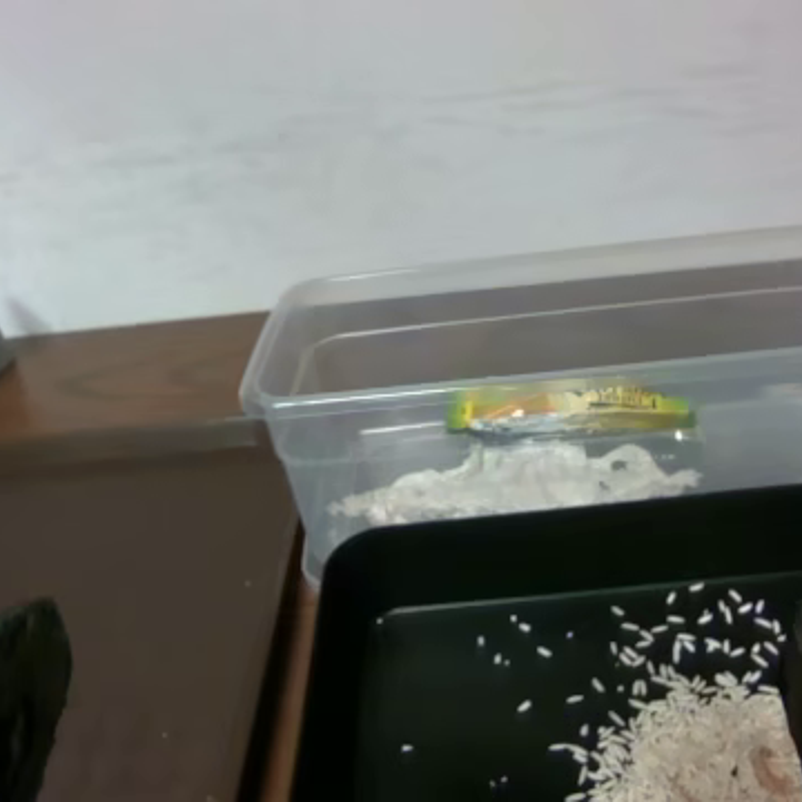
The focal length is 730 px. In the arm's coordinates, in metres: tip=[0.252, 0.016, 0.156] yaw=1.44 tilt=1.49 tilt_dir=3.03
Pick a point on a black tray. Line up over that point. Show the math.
Black tray: at (444, 555)
Going straight down, the gripper lands: below the picture
Error right in the picture ≈ -0.011 m
Error up in the picture ≈ 0.171 m
Picture right, in the arm's axes = (cos(yaw), sin(yaw)) = (cos(1.44), sin(1.44)) = (0.130, 0.991)
Picture up, in the arm's axes = (-sin(yaw), cos(yaw)) = (-0.991, 0.130)
Move = error right × picture right + error up × picture up = -0.011 × (0.130, 0.991) + 0.171 × (-0.991, 0.130) = (-0.171, 0.011) m
Target = tip + move = (0.252, 0.016) + (-0.171, 0.011) = (0.081, 0.027) m
Distance to move = √((-0.171)² + 0.011²) = 0.171 m
Lined up to begin with (within 0.02 m)? 0.171 ≥ 0.02, so no
